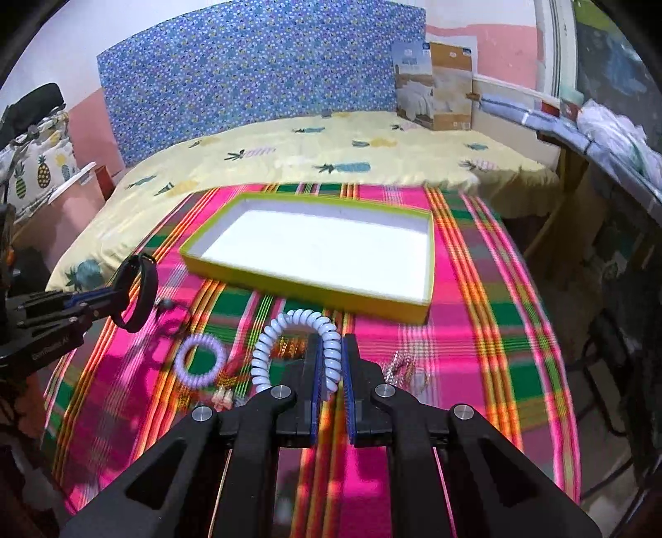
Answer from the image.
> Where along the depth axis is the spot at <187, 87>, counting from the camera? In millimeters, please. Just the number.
913
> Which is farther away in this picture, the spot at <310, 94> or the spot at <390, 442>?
spot at <310, 94>
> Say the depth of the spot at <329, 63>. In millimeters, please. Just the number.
1050
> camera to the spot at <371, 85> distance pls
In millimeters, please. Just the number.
1197
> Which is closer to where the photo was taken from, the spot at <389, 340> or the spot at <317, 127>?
spot at <389, 340>
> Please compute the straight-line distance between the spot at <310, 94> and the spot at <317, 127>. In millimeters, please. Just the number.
306
